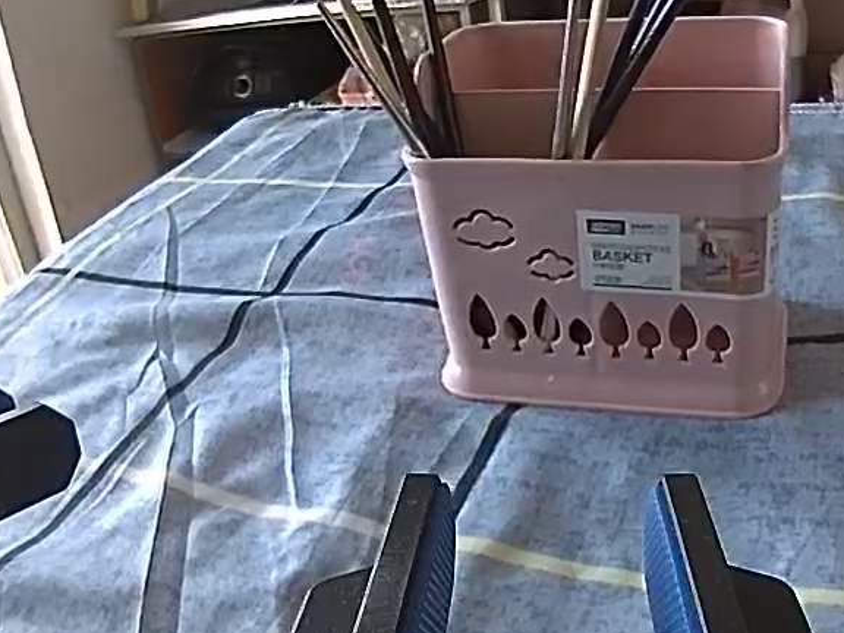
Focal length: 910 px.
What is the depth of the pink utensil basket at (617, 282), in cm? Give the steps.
Real span ≈ 13.9 cm
Edge pixels: (421, 216), (777, 216)
Apparent span = 777 - 421 = 356 px
Distance from the camera = focal length · real span / apparent span = 910 · 13.9 / 356 = 35.5 cm
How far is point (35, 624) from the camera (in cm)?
27.8
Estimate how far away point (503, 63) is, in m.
0.41
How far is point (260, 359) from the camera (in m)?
0.43
